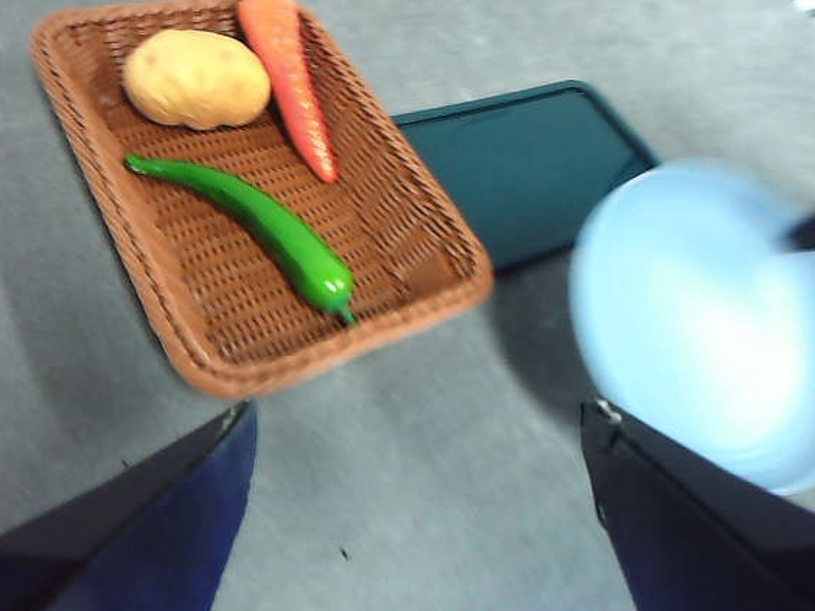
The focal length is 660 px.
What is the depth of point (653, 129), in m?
0.636
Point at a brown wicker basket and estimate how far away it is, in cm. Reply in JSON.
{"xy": [239, 335], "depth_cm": 38.4}
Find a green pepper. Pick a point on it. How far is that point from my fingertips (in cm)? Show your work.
Where the fingertips would meet: pixel (421, 419), depth ≈ 13.3 cm
Green pepper: pixel (316, 271), depth ≈ 38.7 cm
Forward = object depth - fingertip depth = 38.7 - 13.3 = 25.4 cm
Right of the fingertips ≈ -6.2 cm
Down from the fingertips ≈ -3.6 cm
Straight-line distance = √(forward² + right² + down²) = √(25.4² + (-6.2)² + (-3.6)²) = 26.4 cm
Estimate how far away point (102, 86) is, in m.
0.447
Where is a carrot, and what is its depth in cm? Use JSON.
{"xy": [268, 13], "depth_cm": 45.5}
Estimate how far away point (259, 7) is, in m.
0.455
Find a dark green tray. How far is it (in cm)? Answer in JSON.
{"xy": [524, 161], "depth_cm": 55.2}
